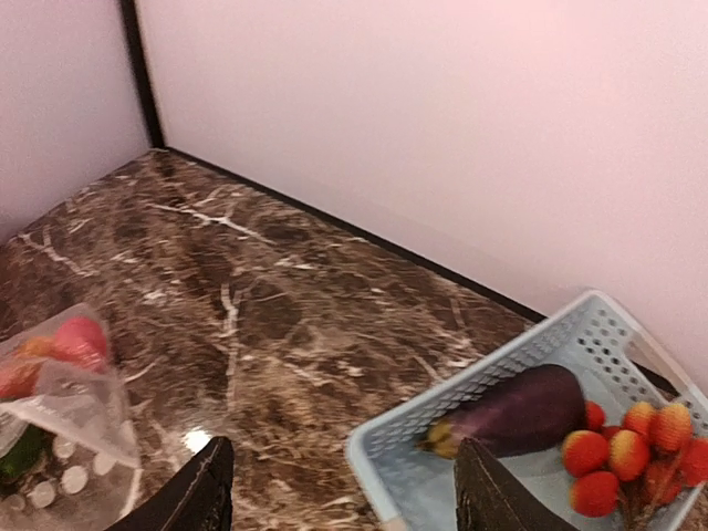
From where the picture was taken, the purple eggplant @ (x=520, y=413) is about 10.3 inches away.
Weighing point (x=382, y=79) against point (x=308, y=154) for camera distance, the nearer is point (x=382, y=79).
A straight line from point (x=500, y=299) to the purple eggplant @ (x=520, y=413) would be 8.2 inches long.
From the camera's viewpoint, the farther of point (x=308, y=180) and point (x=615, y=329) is point (x=308, y=180).
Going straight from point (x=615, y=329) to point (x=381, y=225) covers 12.8 inches.
